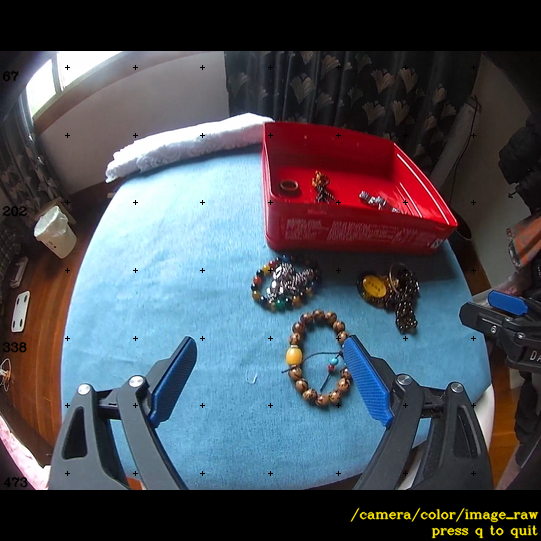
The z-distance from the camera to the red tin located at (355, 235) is 199 mm.
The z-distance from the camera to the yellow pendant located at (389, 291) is 194 mm.
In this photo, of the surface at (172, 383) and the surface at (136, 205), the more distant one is the surface at (136, 205).
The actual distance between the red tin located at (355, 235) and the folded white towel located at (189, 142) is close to 322 mm.
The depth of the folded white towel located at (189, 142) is 292 mm.
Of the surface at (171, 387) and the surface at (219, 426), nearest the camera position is the surface at (171, 387).
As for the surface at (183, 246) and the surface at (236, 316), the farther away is the surface at (183, 246).
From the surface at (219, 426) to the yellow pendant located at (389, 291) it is 208 mm.
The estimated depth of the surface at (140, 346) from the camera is 163 mm.
